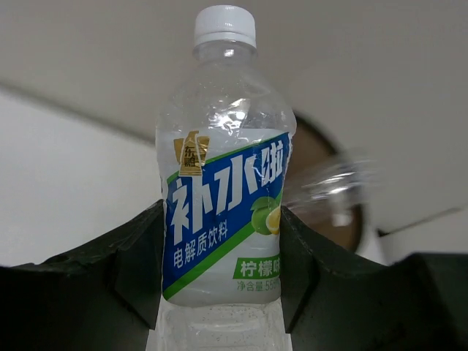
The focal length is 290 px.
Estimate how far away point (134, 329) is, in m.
0.095
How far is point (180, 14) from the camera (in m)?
0.328
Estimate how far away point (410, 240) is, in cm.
77.4
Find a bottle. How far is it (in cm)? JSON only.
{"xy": [223, 197], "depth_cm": 11.2}
